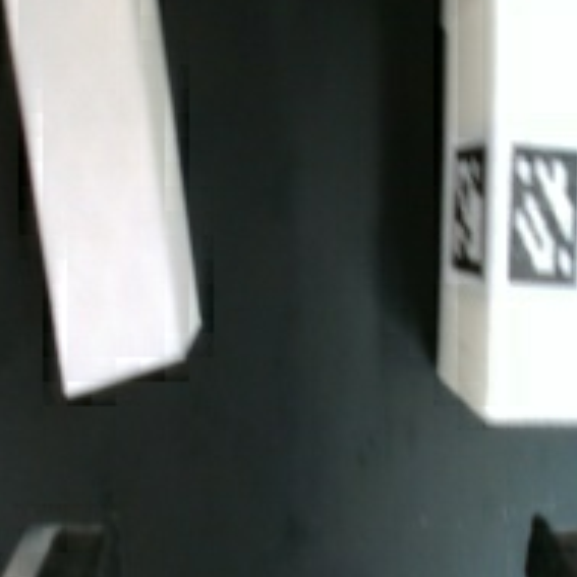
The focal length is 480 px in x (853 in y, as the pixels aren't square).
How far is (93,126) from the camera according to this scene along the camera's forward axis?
125mm

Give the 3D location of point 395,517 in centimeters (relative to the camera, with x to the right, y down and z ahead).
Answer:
(3.6, 4.3, 16.1)

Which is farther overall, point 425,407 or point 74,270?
point 425,407

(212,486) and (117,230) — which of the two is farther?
(212,486)

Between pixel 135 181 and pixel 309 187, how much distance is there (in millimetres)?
54

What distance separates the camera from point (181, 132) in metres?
0.153

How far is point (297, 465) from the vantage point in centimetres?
15.9

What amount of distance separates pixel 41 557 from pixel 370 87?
0.118 metres

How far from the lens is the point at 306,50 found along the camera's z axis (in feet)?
0.499

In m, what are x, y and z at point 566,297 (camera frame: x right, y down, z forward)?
(0.074, 0.001, 0.128)

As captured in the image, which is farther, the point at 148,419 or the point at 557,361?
the point at 148,419

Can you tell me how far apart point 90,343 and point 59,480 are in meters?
0.046

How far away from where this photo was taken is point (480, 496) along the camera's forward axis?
161mm

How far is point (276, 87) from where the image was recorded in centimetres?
15.3

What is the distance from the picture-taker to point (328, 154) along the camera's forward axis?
154 mm

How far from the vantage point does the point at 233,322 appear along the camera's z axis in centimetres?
15.6

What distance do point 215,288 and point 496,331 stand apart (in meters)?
0.084

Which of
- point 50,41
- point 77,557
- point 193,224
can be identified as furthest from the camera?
point 193,224

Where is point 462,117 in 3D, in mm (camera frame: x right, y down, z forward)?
(51, -28, 142)

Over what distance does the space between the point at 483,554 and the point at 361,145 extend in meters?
0.088

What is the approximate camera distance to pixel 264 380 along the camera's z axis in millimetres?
157

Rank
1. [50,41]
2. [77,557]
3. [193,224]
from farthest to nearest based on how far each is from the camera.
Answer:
[193,224] > [50,41] > [77,557]

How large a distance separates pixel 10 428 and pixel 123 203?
67mm
